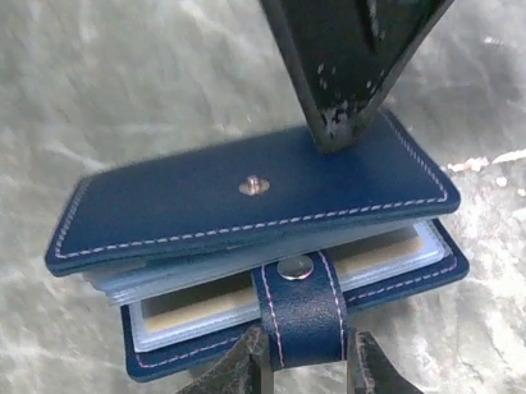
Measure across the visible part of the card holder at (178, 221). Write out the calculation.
Real size ≈ 9.2 cm
Edge pixels: (102, 292), (449, 213)
Size in pixels = √((449 − 102)² + (292 − 213)²) = 356 px
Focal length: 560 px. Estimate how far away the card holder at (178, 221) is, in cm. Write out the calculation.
Depth = focal length × real size ÷ size in pixels = 560 × 9.2 ÷ 356 = 14.5 cm
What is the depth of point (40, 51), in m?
0.204
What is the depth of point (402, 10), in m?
0.141
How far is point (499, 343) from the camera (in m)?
0.202
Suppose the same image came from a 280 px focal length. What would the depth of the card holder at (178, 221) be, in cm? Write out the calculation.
Depth = focal length × real size ÷ size in pixels = 280 × 9.2 ÷ 356 = 7.2 cm
